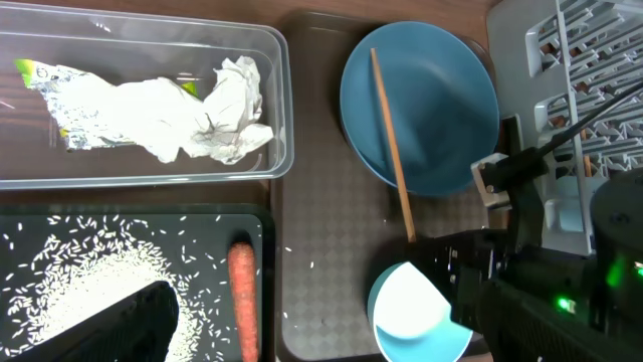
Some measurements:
how much up/down does the arm need to go, in the gripper's own frame, to face the green-and-yellow wrapper at <40, 74> straight on
Report lengths in centimeters. Answer: Up: 3.2 cm.
Lateral shift needed to align the end effector with the green-and-yellow wrapper at <40, 74> (centimeters)? Answer: Left: 24.4 cm.
From the fingertips, how far forward (along the gripper axis) is the green-and-yellow wrapper at <40, 74> (centimeters)? Answer: 22.0 cm.
